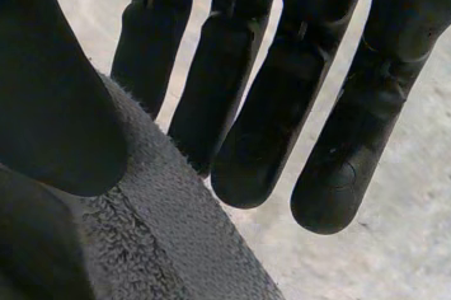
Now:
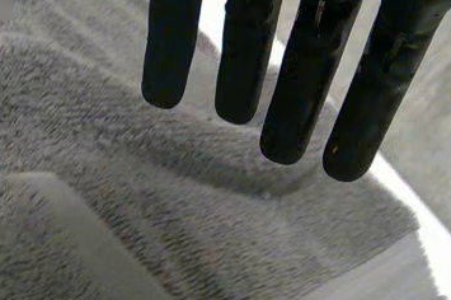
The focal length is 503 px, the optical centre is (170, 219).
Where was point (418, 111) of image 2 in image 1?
[244, 225]
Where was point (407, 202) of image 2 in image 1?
out of view
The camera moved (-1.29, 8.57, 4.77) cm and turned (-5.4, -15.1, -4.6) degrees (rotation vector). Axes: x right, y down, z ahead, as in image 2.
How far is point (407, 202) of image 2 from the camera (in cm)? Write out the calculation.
Same point in image 1: out of view, so can't triangulate
Depth by eye ≈ 54.2 cm
